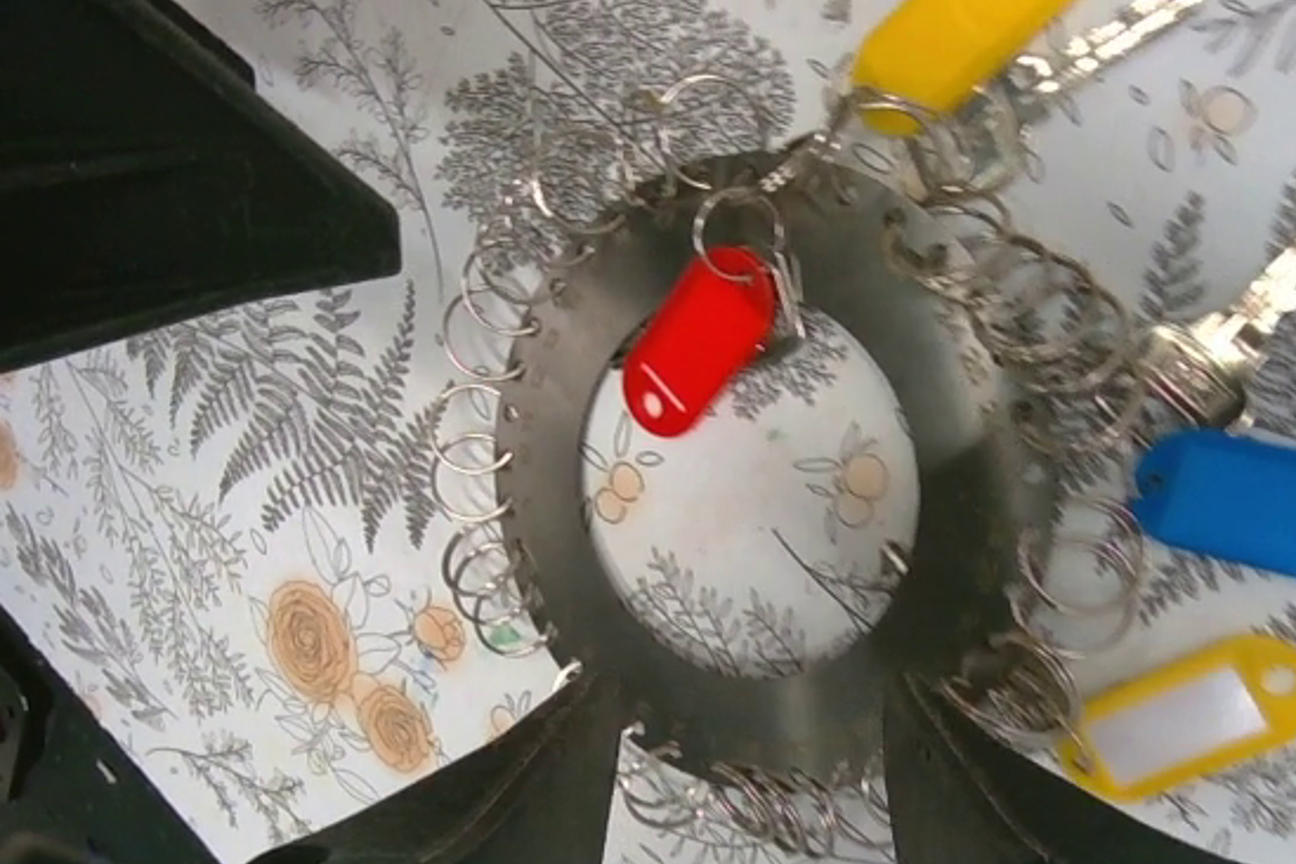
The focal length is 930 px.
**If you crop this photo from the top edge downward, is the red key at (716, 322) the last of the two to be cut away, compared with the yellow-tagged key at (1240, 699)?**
no

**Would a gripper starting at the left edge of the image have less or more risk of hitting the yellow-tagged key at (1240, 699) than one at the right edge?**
less

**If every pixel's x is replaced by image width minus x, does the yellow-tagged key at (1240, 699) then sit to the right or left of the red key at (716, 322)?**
left

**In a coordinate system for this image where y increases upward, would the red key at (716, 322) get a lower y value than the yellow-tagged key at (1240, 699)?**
no

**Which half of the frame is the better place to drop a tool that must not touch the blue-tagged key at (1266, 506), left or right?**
left

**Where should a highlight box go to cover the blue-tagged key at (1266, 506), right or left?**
right

